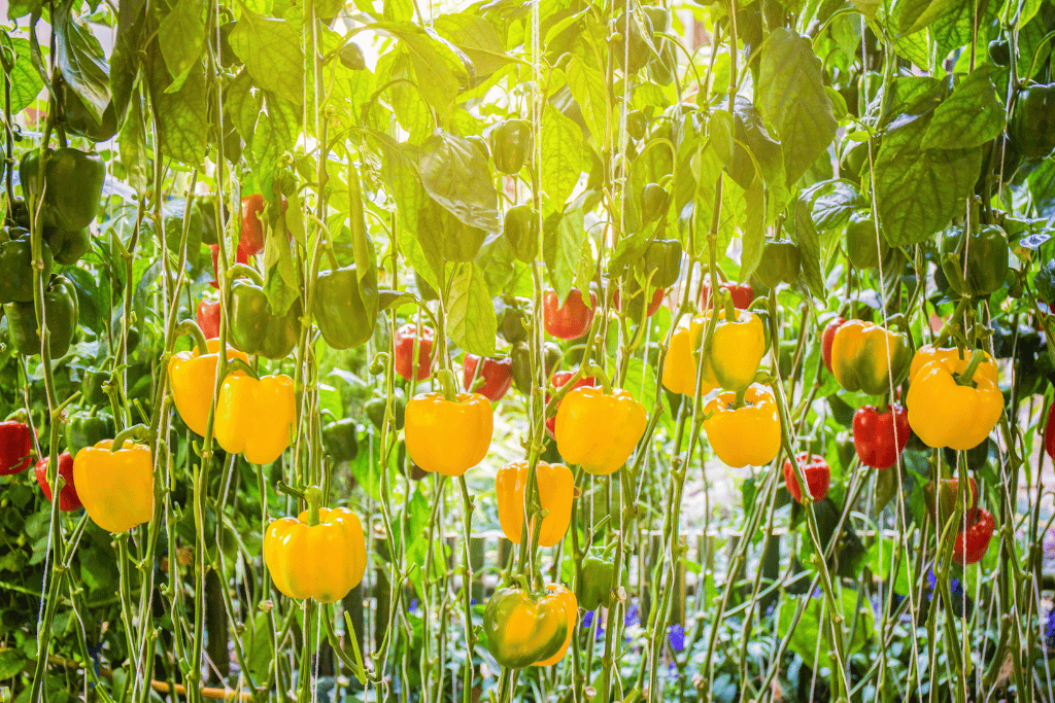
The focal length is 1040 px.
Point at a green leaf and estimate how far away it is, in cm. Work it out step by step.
Position in the image: (794, 100)
Edges: (781, 28), (805, 171)
Span in pixels = sqrt((805 - 781)^2 + (171 - 28)^2) = 145 px
Real span ≈ 12.0 cm
Distance = focal length * real span / span in pixels = 1040 * 12.0 / 145 = 86.1 cm
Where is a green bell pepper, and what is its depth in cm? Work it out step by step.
Position in the image: (261, 318)
Edges: (231, 267), (284, 356)
Span in pixels = sqrt((284 - 231)^2 + (356 - 267)^2) = 104 px
Real span ≈ 9.3 cm
Distance = focal length * real span / span in pixels = 1040 * 9.3 / 104 = 93.0 cm
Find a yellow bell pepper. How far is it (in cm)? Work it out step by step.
Position in the image: (315, 553)
Edges: (268, 571), (362, 533)
Span in pixels = sqrt((362 - 268)^2 + (571 - 533)^2) = 101 px
Real span ≈ 8.7 cm
Distance = focal length * real span / span in pixels = 1040 * 8.7 / 101 = 89.6 cm
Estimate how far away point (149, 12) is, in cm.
91.6
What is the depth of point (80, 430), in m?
1.205
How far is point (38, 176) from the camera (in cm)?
96.5
